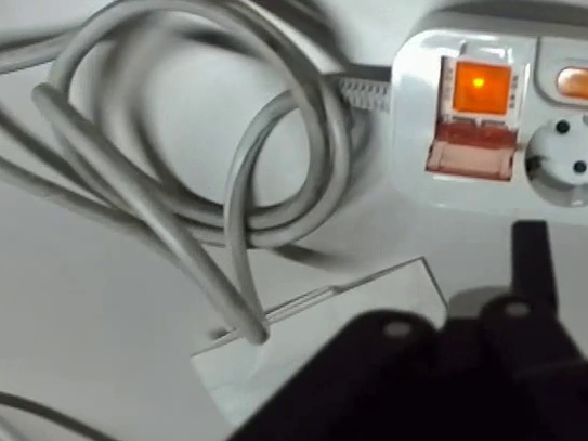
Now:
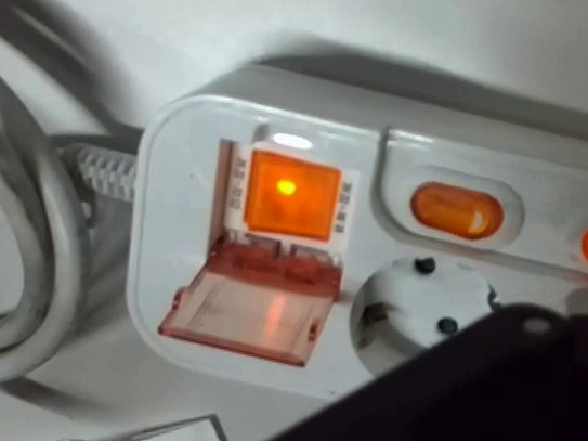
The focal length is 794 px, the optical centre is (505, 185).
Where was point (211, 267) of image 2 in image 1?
[438, 137]
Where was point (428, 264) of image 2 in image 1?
[564, 126]
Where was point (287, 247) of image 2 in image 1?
[479, 122]
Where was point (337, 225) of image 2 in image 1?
[510, 103]
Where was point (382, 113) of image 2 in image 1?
[534, 30]
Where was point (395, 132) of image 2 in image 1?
[545, 39]
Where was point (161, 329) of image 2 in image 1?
[427, 168]
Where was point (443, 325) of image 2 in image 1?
[577, 166]
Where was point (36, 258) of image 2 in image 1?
[321, 151]
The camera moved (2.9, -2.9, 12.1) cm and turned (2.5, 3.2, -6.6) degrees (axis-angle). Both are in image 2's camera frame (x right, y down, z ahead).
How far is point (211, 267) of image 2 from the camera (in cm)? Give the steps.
In image 1: (438, 137)
Lens distortion: small
Corrected for the turn = (438, 137) rotated by (-2.5, -3.2, 6.6) degrees = (397, 161)
Shift in x = 397 - 211 = 186 px
Pixels from centre = 397 - 505 = -108 px
Depth = (focal length * move right - pixels from centre * move ahead) / shift = (794 * 2.9 - (-108) * 12.1) / 186 = (2302.6 - (-1306.8)) / 186 = 3609.4 / 186 = 19.4 cm
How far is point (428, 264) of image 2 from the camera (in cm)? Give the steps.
In image 1: (564, 126)
Lens distortion: small
Corrected for the turn = (564, 126) rotated by (-2.5, -3.2, 6.6) degrees = (524, 165)
Shift in y = 165 - 264 = -99 px
Pixels from centre = 165 - 185 = -20 px
Depth = (focal length * move down - pixels from centre * move ahead) / shift = (794 * (-2.9) - (-20) * 12.1) / (-99) = (-2302.6 - (-242)) / (-99) = -2060.6 / (-99) = 20.8 cm
